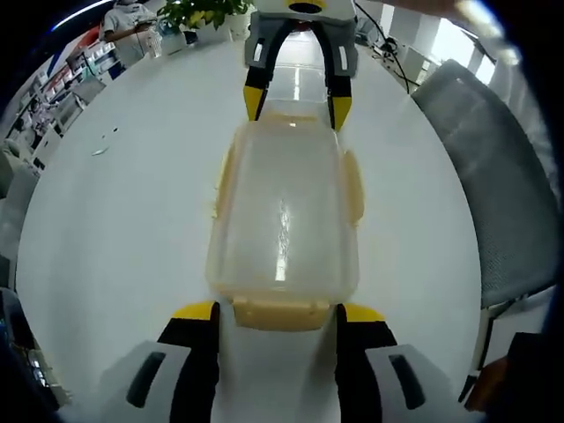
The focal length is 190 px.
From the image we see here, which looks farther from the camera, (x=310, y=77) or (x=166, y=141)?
(x=310, y=77)

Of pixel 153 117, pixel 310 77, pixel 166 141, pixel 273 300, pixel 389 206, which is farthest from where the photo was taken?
pixel 310 77

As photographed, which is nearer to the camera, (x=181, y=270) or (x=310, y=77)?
(x=181, y=270)

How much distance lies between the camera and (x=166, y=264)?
131 mm

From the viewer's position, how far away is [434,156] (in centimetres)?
19.1

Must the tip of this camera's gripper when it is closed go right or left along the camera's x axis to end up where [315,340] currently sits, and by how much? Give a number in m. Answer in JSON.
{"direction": "right", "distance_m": 0.028}

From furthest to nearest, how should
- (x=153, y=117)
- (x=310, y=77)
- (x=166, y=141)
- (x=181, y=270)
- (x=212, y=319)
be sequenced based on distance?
(x=310, y=77) > (x=153, y=117) > (x=166, y=141) > (x=181, y=270) > (x=212, y=319)

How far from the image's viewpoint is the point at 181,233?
0.143 metres

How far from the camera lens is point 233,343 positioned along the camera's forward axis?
0.110m

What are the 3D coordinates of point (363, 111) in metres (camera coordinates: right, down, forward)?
(0.121, -0.154, 0.218)

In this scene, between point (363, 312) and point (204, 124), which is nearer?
point (363, 312)

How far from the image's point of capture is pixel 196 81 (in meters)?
0.260

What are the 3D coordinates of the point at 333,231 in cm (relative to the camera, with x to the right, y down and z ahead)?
(4.2, 1.0, 14.2)

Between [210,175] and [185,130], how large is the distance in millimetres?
92

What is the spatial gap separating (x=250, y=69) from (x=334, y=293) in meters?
0.206

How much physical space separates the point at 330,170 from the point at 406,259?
0.108 m

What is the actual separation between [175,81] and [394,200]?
0.451 meters

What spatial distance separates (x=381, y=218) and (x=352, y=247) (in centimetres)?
4.2

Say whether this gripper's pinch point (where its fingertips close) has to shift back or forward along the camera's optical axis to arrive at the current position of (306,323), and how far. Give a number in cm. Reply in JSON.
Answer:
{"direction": "back", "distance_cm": 2.0}

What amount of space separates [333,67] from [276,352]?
24.2 centimetres

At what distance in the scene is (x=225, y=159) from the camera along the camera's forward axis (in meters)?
0.171

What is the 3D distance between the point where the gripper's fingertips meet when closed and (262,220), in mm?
53

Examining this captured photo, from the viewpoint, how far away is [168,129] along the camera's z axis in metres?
0.198

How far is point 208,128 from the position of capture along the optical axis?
7.66 inches

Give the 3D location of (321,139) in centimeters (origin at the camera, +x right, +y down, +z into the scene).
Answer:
(4.3, -8.2, 18.0)

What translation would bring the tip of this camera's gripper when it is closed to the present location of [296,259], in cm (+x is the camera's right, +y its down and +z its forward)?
(1.4, -2.1, 0.6)

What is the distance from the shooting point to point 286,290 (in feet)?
0.384
